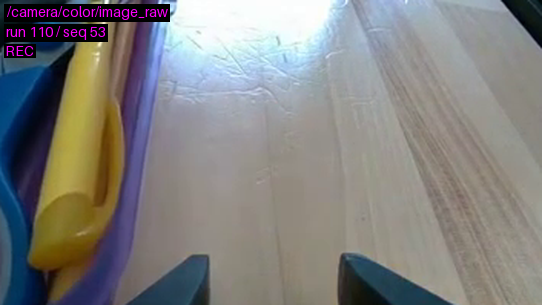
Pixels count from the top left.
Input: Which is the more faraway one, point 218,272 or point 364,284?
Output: point 218,272
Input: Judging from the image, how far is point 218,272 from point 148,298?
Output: about 65 mm
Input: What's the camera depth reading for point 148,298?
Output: about 77 mm
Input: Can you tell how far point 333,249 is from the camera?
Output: about 161 mm
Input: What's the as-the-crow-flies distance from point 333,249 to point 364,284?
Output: about 73 mm
